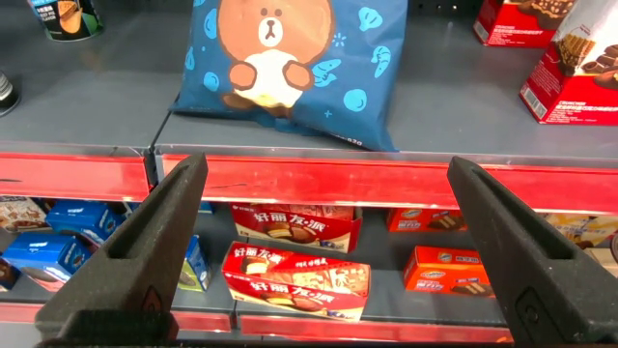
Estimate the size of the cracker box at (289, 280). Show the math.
True size ≈ 22.7 cm
Edge pixels: (222, 269), (368, 294)
Apparent size = √((368 − 222)² + (294 − 269)²) = 148 px
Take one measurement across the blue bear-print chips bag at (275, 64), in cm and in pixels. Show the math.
True size ≈ 15.4 cm
Edge pixels: (186, 56), (395, 75)
Apparent size = √((395 − 186)² + (75 − 56)²) = 210 px
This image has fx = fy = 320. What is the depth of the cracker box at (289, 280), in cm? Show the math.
Depth = focal length × true size ÷ apparent size = 320 × 22.7 ÷ 148 = 49.1 cm
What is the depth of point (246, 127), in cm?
26.8
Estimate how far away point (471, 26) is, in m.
0.409
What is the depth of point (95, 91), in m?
0.312
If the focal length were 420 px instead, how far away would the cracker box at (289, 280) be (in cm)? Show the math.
Depth = focal length × true size ÷ apparent size = 420 × 22.7 ÷ 148 = 64.4 cm
